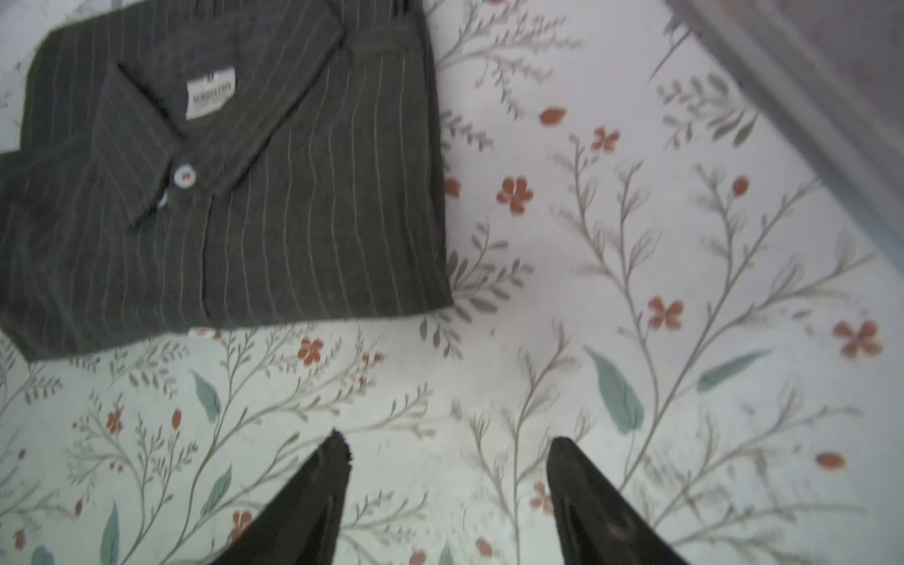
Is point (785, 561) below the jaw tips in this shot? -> yep
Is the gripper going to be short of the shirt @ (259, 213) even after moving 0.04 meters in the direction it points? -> yep
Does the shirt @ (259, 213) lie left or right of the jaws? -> left
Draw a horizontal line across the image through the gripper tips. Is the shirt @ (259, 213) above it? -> yep
